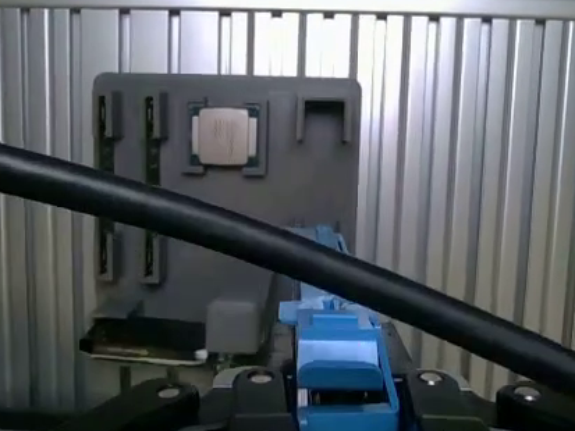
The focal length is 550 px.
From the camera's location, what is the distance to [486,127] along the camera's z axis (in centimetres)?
41.9

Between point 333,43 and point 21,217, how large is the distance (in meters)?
0.286

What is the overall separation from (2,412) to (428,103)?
1.401ft

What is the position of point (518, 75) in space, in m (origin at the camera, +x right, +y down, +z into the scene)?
(0.177, -0.107, 0.413)

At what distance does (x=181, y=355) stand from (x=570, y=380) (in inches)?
12.38

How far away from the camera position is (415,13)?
411mm

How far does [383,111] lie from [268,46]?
0.102 m

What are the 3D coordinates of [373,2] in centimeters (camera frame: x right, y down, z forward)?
(6.6, -16.3, 41.0)

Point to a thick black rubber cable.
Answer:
[53,186]

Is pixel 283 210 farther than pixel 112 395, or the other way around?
pixel 112 395

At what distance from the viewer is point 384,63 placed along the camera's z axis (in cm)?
41.6

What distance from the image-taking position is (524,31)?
1.340ft

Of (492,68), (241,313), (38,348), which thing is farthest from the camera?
(38,348)

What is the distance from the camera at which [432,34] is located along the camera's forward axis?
414 millimetres

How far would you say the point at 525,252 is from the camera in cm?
43.2

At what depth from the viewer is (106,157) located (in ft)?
1.365

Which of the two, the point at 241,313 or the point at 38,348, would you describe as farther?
the point at 38,348

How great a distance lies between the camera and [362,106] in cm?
42.1
